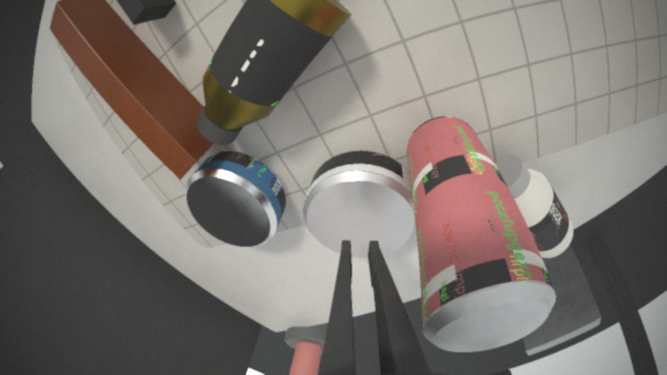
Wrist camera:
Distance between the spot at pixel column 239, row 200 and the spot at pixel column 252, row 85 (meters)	0.096 metres
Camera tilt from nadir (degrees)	38°
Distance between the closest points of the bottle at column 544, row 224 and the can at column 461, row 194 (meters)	0.010 metres
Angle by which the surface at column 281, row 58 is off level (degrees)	34°
